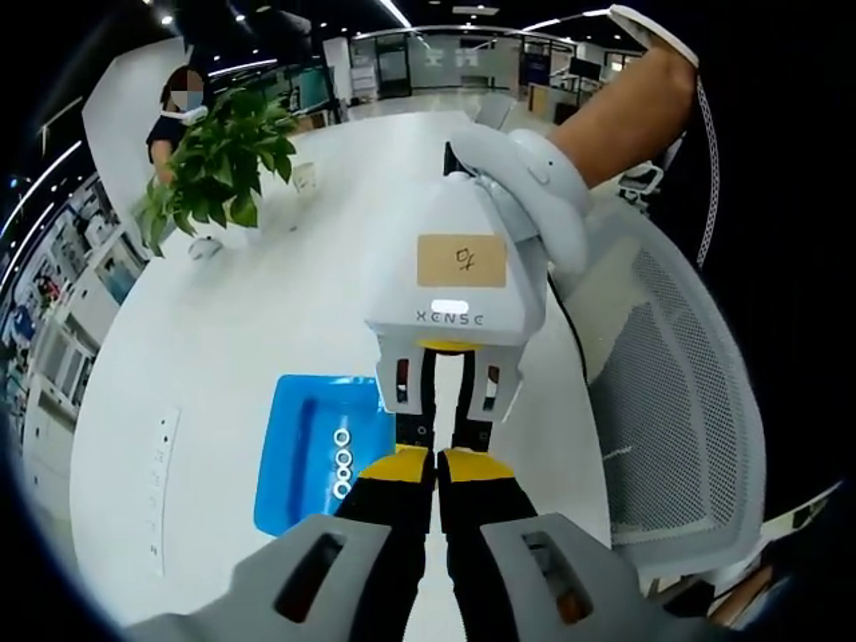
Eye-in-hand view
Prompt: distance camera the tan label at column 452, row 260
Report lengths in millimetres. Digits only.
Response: 80

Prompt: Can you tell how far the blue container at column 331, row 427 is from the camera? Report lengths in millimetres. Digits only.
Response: 281

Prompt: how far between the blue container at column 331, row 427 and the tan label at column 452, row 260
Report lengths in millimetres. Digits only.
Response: 269

